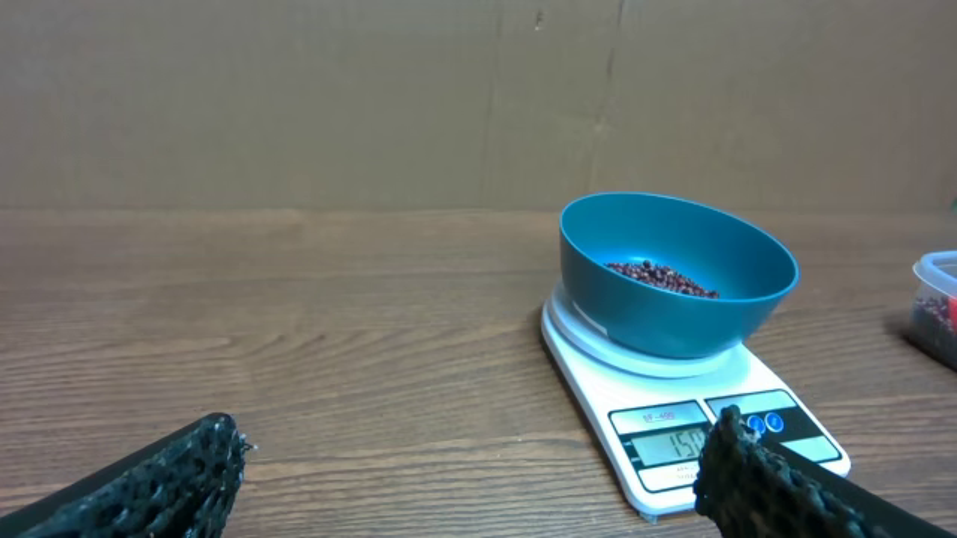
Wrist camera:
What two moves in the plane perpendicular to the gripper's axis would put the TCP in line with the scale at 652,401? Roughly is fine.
11cm to the right, 15cm down
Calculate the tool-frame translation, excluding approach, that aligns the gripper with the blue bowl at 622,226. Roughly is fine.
13cm to the right, 8cm down
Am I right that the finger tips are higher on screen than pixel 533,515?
yes
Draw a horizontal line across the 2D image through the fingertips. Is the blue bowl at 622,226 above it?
yes
